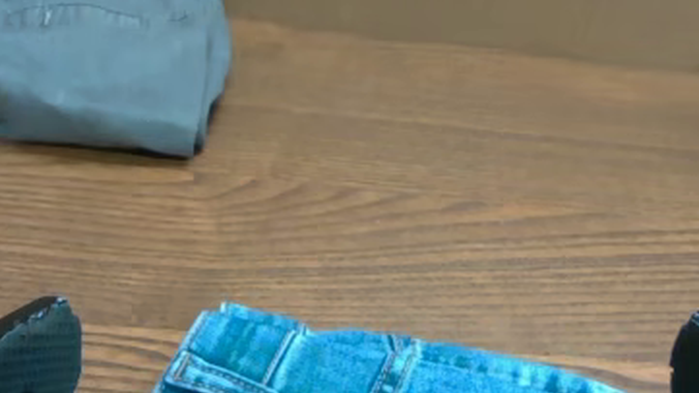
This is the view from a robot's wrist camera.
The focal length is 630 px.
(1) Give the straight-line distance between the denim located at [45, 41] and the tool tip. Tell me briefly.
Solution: Around 0.409 m to the denim located at [45, 41].
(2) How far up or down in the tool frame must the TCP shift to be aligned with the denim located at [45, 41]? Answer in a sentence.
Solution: Move the gripper 0.072 m down.
